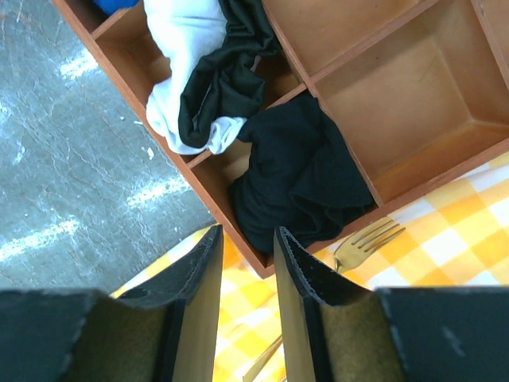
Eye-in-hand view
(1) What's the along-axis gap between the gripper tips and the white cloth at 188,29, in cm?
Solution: 8.6 centimetres
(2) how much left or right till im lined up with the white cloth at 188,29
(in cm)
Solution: 3.1 centimetres left
